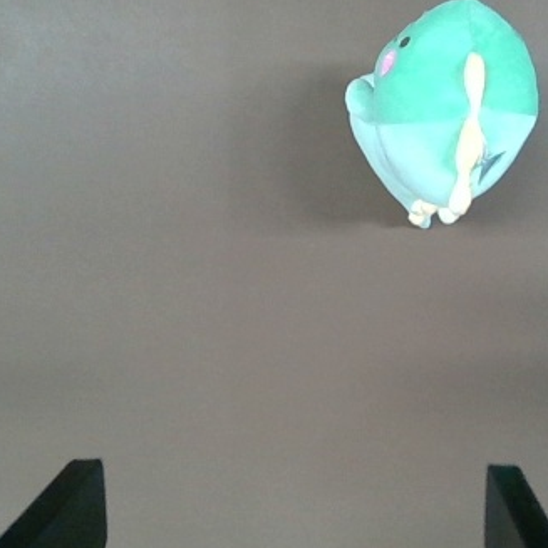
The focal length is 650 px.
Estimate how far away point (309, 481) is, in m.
0.60
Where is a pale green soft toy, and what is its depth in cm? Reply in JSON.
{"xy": [443, 111], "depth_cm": 38.2}
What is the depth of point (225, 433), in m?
0.59
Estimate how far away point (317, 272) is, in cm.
57.0
